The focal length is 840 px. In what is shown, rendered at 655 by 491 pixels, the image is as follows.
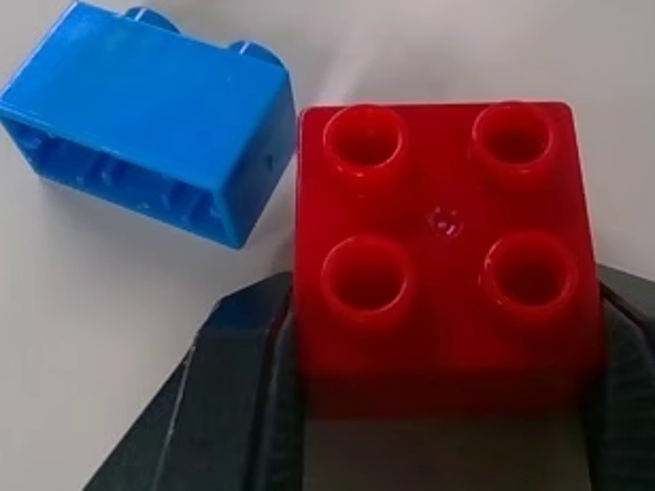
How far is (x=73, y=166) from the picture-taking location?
4.40 inches

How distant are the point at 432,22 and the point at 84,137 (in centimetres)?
5.7

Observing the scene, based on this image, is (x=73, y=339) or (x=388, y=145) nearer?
(x=388, y=145)

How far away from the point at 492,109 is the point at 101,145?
45 mm

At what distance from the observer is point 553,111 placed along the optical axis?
3.44 inches

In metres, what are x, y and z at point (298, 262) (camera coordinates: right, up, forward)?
(-0.003, -0.002, 0.083)

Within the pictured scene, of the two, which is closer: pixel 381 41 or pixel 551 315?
pixel 551 315

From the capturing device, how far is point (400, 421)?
0.100 metres

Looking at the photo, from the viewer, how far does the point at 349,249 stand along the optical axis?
80 mm

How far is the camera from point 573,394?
0.084 m

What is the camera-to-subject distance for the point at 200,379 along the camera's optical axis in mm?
71

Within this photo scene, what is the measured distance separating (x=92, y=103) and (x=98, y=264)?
24 mm

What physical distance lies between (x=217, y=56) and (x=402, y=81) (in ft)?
0.103

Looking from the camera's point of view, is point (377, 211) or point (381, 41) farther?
point (381, 41)

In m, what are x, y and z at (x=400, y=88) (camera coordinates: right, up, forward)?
(0.011, 0.023, 0.122)

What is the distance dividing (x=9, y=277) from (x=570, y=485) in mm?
78

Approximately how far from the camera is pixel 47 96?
0.340 feet

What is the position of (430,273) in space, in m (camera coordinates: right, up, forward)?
(0.010, -0.003, 0.081)

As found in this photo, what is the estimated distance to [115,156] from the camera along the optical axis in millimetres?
99

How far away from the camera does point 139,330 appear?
4.40 inches

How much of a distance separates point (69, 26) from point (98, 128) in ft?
0.056
